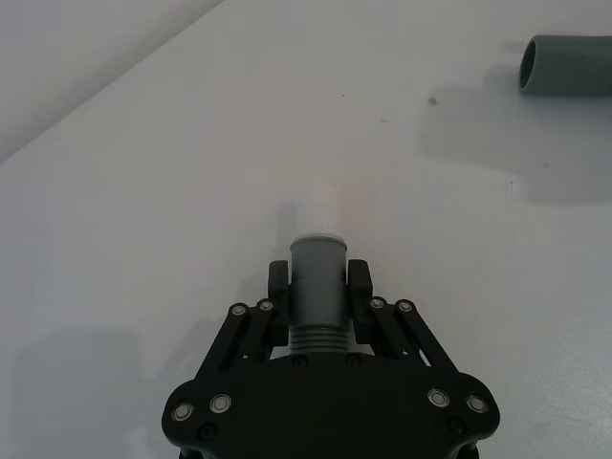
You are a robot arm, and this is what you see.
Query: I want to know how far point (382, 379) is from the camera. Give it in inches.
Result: The distance from the camera to point (382, 379) is 3.9 in.
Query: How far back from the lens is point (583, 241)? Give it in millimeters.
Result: Measured from the camera, point (583, 241) is 177 mm away.
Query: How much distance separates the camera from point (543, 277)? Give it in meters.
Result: In this image, the depth of point (543, 277) is roughly 0.168 m.
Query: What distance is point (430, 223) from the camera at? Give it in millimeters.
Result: The camera sees point (430, 223) at a depth of 180 mm.
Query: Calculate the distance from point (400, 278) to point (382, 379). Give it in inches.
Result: The segment joining point (400, 278) and point (382, 379) has a length of 2.9 in.
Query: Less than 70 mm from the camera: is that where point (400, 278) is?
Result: Nope.
